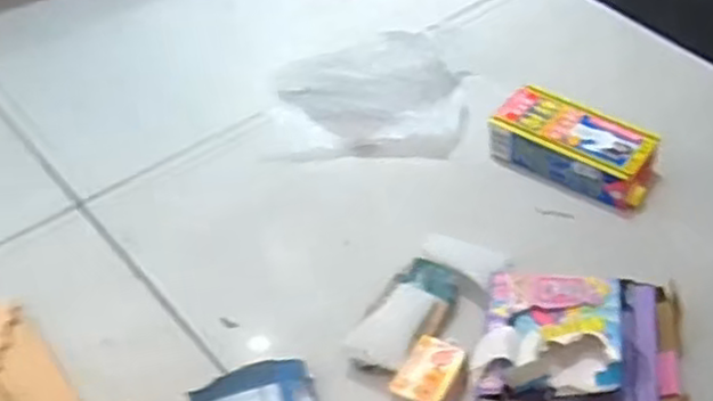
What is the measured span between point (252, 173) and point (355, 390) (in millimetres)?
363

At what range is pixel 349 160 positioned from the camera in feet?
3.621

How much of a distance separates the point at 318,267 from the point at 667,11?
0.986 meters

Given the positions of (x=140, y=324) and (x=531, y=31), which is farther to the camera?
(x=531, y=31)

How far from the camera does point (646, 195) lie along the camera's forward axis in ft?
3.153

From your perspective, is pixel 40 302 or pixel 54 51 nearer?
pixel 40 302

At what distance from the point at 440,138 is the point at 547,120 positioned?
0.155 m

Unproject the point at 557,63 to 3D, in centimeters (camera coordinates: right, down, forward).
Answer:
(29.9, -20.5, 118.4)

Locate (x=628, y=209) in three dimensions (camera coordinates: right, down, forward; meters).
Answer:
(0.331, 0.010, 0.956)

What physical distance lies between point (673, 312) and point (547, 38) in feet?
1.686

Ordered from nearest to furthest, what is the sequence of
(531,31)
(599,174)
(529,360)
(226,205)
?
(529,360) < (599,174) < (226,205) < (531,31)

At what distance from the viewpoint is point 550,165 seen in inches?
39.03

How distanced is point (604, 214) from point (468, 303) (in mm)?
215

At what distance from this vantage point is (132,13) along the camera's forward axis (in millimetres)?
1342

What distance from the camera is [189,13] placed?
134.7 centimetres

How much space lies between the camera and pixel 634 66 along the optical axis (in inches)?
45.57

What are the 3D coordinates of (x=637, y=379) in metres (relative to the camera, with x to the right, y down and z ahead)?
(0.270, 0.174, 0.751)

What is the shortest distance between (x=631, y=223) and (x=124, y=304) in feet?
1.911

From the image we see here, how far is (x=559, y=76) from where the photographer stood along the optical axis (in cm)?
119.2

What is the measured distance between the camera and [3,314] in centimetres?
96.3

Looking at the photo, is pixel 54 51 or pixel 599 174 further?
pixel 54 51

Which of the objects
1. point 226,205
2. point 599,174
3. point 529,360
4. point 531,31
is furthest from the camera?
point 531,31

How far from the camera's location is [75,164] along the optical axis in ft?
3.797
